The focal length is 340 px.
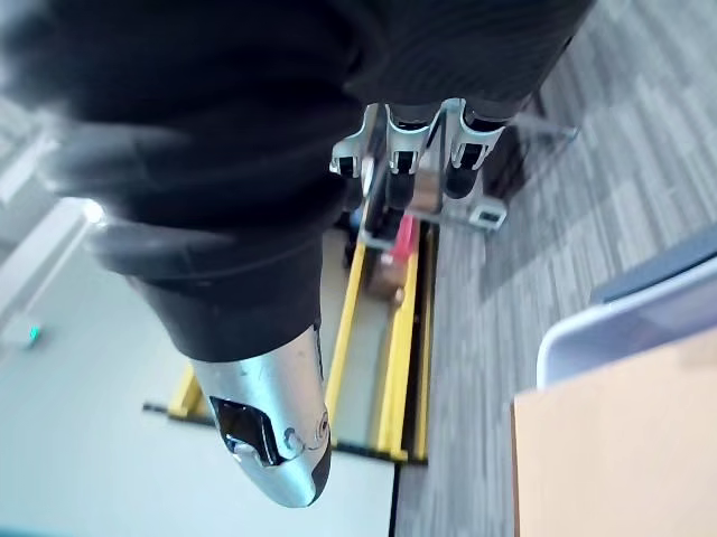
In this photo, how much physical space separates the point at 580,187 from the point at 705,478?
1.203 metres

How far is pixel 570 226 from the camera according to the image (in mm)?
1133

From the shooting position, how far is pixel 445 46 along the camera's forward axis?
0.168ft

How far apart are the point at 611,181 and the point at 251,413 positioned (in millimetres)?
1252

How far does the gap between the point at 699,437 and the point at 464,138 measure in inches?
7.50

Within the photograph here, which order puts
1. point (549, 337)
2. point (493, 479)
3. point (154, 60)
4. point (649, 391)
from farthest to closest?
point (493, 479) > point (549, 337) > point (649, 391) > point (154, 60)

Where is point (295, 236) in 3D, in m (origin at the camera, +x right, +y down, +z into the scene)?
(-0.008, -0.007, 0.052)

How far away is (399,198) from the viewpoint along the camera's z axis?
184 mm

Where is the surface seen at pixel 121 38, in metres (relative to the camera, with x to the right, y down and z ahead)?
(-0.023, -0.024, 0.034)

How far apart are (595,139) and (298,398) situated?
54.82 inches

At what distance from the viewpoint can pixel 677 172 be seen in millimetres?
803

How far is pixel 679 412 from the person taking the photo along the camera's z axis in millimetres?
182

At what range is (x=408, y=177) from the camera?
16.7 cm

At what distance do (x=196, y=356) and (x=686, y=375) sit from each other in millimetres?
245

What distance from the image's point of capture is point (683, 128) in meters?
0.810

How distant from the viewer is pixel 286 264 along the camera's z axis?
59 millimetres

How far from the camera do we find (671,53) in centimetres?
88.3

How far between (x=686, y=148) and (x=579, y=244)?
0.348 m

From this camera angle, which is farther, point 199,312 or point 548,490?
point 548,490

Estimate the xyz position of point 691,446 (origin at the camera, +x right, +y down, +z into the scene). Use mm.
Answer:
(174, 84, 170)

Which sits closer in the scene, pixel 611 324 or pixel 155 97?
pixel 155 97

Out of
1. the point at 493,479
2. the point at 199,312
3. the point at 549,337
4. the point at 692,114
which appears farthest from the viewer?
the point at 493,479

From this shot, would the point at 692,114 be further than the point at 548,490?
Yes
